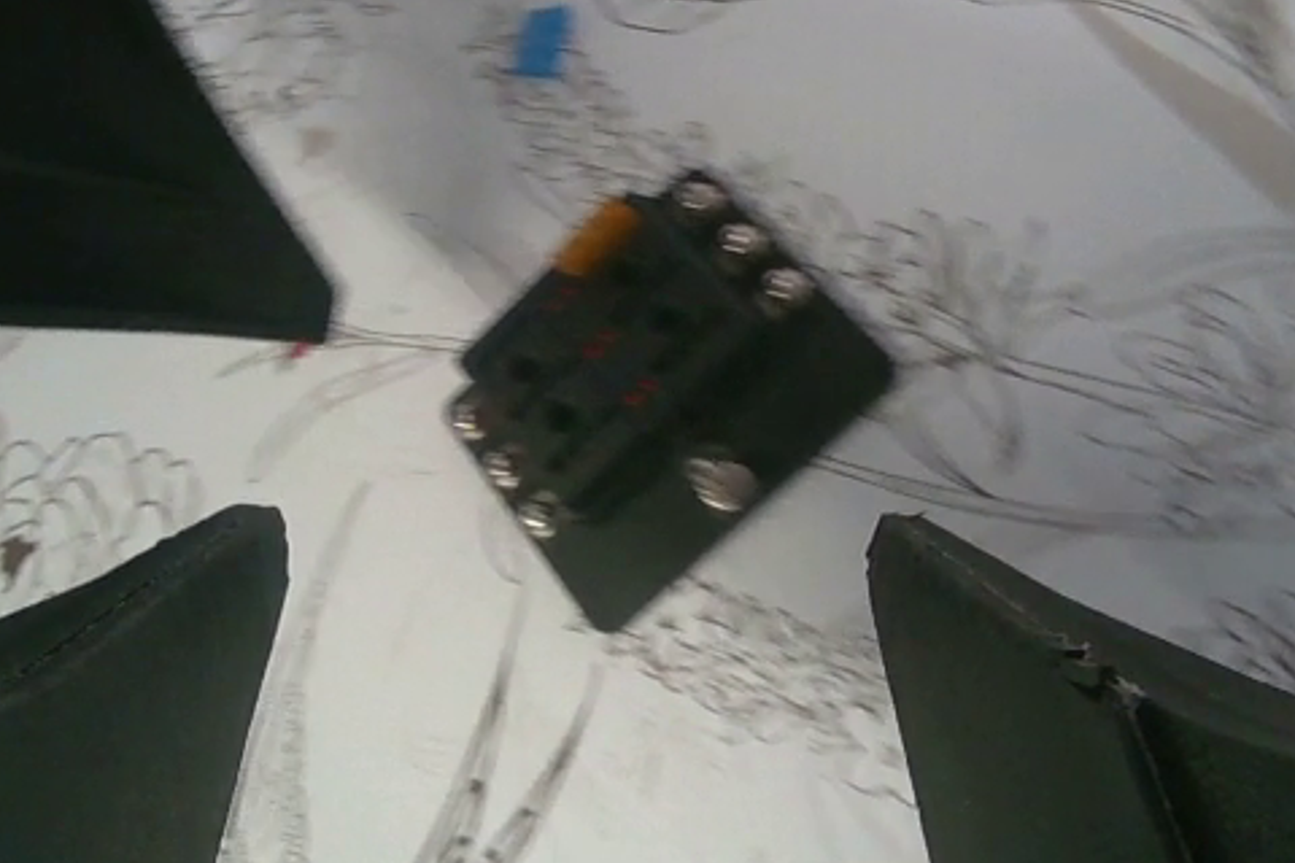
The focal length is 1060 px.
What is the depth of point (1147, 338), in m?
0.20
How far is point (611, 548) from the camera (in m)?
0.23
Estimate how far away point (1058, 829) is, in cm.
9.4
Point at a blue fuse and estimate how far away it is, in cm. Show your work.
Location: (543, 36)
Edge pixels: (537, 75), (549, 6)
Apparent size = √((549 - 537)² + (75 - 6)²) = 70 px
True size ≈ 1.9 cm
Depth = focal length · true size / apparent size = 1060 · 1.9 / 70 = 28.8 cm
